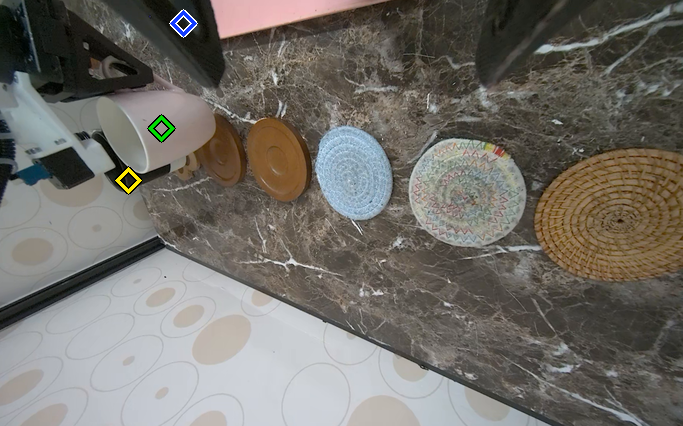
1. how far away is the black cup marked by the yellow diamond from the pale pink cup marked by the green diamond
Approximately 171 mm.
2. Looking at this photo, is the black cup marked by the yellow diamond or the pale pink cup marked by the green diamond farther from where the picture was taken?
I think the black cup.
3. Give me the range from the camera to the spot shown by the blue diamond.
77 mm, roughly.
